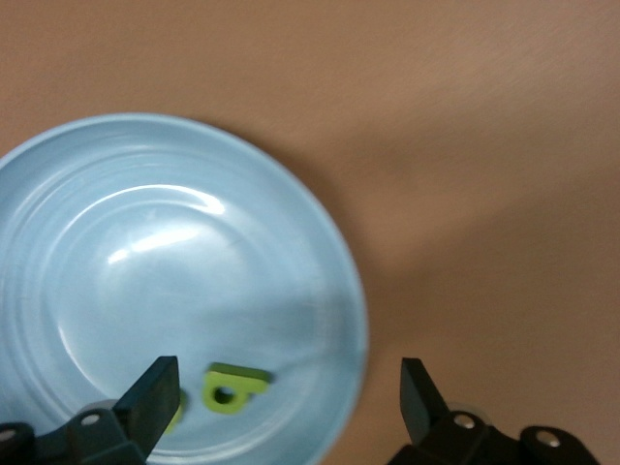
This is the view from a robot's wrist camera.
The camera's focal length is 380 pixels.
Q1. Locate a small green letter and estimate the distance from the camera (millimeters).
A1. <234, 387>, 190 millimeters

